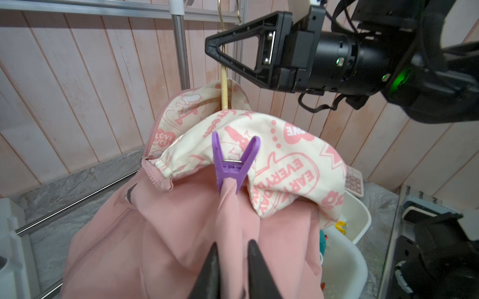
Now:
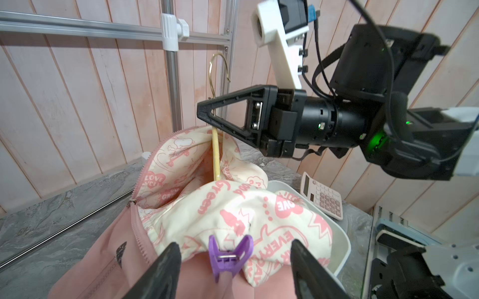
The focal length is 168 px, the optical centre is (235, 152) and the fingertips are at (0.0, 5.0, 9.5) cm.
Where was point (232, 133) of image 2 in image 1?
[241, 70]
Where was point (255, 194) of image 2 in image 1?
[263, 117]
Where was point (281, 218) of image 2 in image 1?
[290, 144]
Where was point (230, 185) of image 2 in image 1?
[236, 111]
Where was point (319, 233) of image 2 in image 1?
[332, 163]
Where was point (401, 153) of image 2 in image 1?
[431, 86]
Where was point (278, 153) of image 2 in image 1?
[291, 85]
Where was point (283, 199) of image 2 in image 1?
[292, 125]
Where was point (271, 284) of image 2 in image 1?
[278, 225]
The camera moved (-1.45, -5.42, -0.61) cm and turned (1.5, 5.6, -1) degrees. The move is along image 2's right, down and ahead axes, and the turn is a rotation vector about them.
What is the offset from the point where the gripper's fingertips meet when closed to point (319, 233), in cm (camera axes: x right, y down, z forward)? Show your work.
In image 1: (332, 163)
Lens distortion: small, but non-square pixels can throw off triangulation
Depth by eye ≈ 15.8 cm
Right of the camera ≈ 8.0 cm
Down from the camera ≈ 7.1 cm
Offset = (right, down, depth) − fingertips = (8.0, 7.1, 15.8) − (0.0, 5.0, 9.5) = (8.0, 2.1, 6.3) cm
Would the fingertips close on that exact spot? no
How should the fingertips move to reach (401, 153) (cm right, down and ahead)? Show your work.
In image 1: (431, 86)
Lens distortion: small
Without the rotation = (431, 86) rotated by (-1.5, -5.6, 1) degrees = (396, 100)
Shift in y = 100 − 153 = -53 px
Pixels from centre = 100 − 152 = -52 px
Depth = (focal length × move down − pixels from centre × move ahead) / shift = (168 × (-5.42) − (-52) × (-0.61)) / (-53) = (-910.56 − 31.72) / (-53) = -942.28 / (-53) = 17.8 cm
Right of the camera = (x − centre x) × depth / focal length = (401 − 235) × 17.8 / 168 = 17.6 cm
Down from the camera = (y − centre y) × depth / focal length = (153 − 152) × 17.8 / 168 = 0.1 cm
Offset = (right, down, depth) − fingertips = (17.6, 0.1, 17.8) − (0.0, 5.0, 9.5) = (17.6, -4.9, 8.3) cm
Would the fingertips close on that exact spot? no
